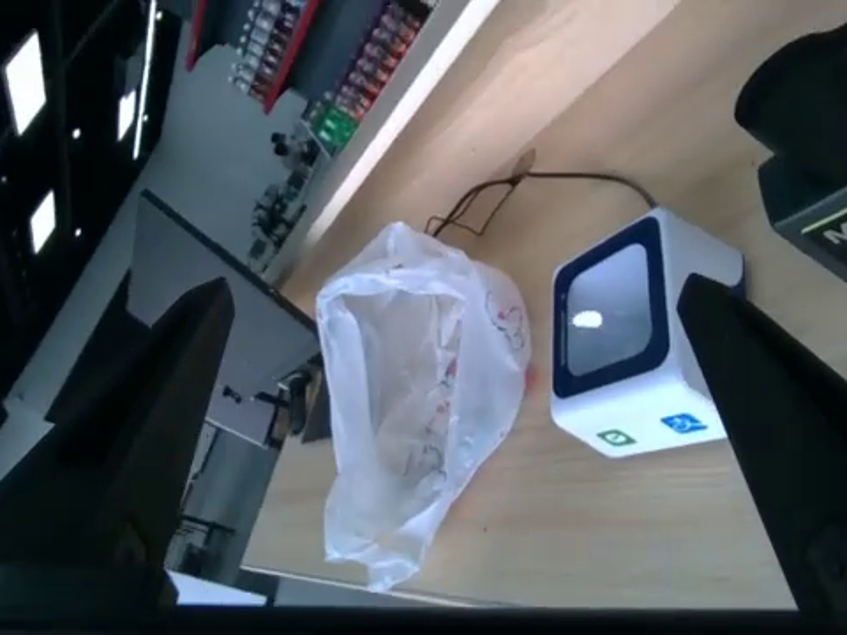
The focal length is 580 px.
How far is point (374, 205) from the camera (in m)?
0.858
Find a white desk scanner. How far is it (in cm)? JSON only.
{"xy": [629, 399], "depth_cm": 29.1}
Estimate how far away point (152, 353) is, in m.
0.092
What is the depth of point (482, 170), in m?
0.750
